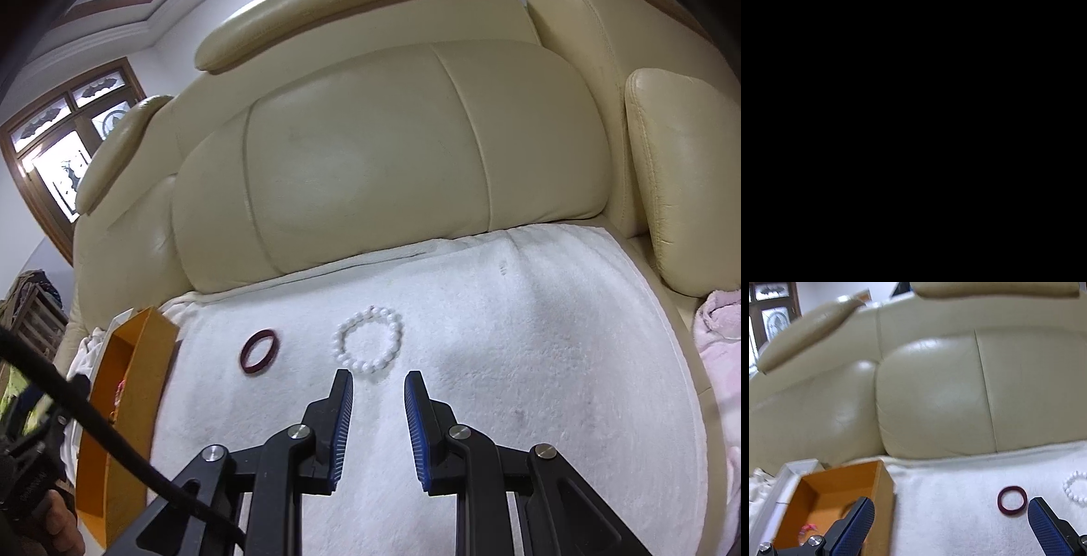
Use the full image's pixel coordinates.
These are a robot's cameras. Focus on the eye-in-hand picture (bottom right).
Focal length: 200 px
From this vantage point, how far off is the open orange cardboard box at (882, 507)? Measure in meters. 0.262 m.
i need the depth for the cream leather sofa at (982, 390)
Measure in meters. It's roughly 0.354 m from the lens.
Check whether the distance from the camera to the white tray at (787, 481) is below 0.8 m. Yes
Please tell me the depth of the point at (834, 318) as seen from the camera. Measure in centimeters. Maybe 54.9 cm.
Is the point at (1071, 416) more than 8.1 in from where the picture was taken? Yes
